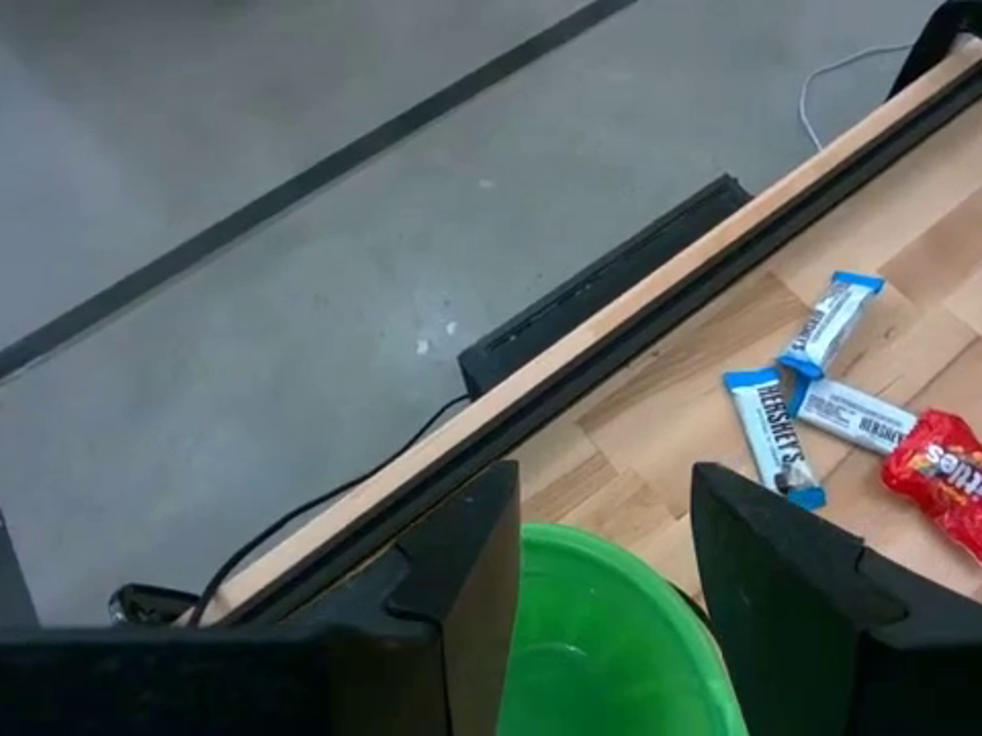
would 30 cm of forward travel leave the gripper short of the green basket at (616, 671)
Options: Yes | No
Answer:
No
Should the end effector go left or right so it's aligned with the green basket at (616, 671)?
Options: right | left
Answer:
right
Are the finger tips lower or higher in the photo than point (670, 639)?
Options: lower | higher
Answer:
higher
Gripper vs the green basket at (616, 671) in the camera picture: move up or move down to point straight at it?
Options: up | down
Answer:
down
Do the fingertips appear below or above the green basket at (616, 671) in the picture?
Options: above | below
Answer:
above
